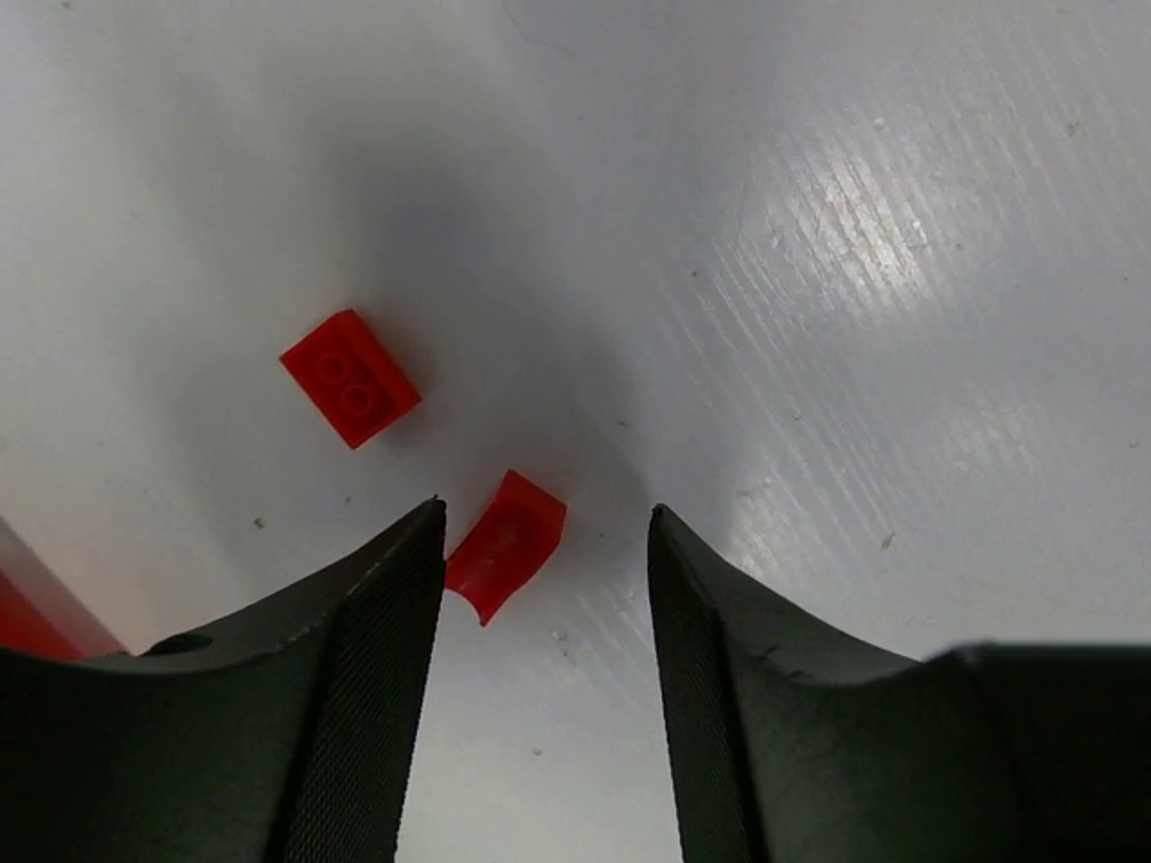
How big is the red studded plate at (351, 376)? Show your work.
Real span ≈ 2.3 cm
Edges: (314, 331), (388, 426)
Span in the image = sqrt((388 - 314)^2 + (426 - 331)^2) = 120 px
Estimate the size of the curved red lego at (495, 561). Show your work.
Real span ≈ 2.9 cm
Edges: (468, 601), (544, 492)
Span in the image = sqrt((544 - 468)^2 + (601 - 492)^2) = 133 px
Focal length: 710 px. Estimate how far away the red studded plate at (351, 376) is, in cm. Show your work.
Distance from the camera = focal length * real span / span in the image = 710 * 2.3 / 120 = 13.6 cm
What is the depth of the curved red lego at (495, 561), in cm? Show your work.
Distance from the camera = focal length * real span / span in the image = 710 * 2.9 / 133 = 15.5 cm
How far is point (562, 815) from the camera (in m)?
0.18
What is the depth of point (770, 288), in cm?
13.8
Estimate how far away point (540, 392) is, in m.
0.15
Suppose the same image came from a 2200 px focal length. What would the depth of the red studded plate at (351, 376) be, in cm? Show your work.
Distance from the camera = focal length * real span / span in the image = 2200 * 2.3 / 120 = 42.2 cm
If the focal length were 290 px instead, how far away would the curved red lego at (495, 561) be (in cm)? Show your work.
Distance from the camera = focal length * real span / span in the image = 290 * 2.9 / 133 = 6.3 cm
